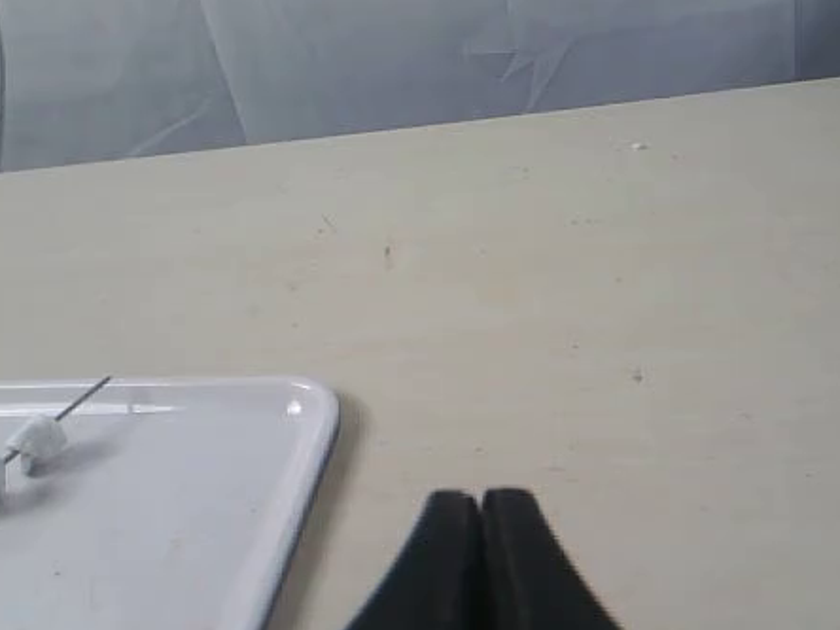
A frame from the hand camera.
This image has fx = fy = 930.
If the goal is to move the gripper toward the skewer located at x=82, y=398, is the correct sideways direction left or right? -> Left
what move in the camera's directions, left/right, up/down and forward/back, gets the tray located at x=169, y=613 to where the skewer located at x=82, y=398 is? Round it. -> Left: 8 cm, up: 7 cm, forward: 10 cm
